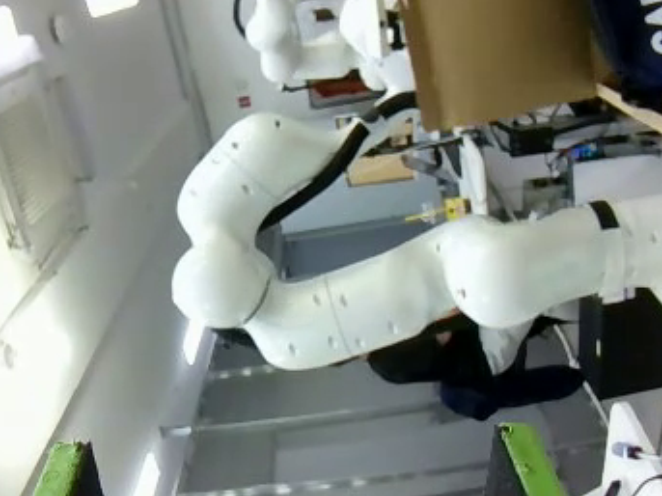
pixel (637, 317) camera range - 2.17 m
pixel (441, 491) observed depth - 3.47 m
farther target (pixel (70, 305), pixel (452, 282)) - pixel (70, 305)
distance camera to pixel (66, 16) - 3.46 m
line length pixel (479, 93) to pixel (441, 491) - 3.17 m
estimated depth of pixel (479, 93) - 0.66 m
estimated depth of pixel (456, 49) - 0.64 m
